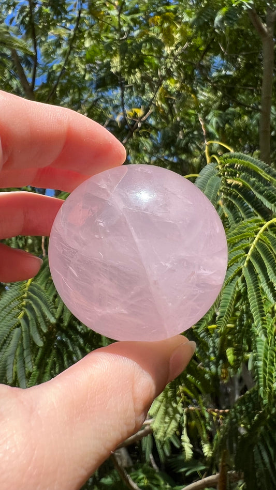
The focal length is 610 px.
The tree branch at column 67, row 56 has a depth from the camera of 7.0 ft.
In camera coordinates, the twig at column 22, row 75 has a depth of 6.9 ft.
